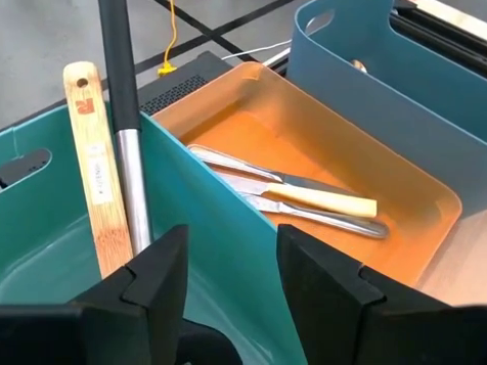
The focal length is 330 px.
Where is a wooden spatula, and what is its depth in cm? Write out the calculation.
Position in the image: (86, 107)
Endpoints: (81, 171), (116, 165)
Span in pixels = sqrt((116 - 81)**2 + (171 - 165)**2) = 36 px
Actual span ~ 2.2 cm
Distance from the camera = focal length * actual span / span in pixels = 330 * 2.2 / 36 = 20.2 cm
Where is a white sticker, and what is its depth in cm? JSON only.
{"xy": [97, 160], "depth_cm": 21.0}
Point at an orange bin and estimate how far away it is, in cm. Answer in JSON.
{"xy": [248, 116], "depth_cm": 41.2}
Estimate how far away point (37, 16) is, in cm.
198.2
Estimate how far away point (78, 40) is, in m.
1.89
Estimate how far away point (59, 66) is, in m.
1.75
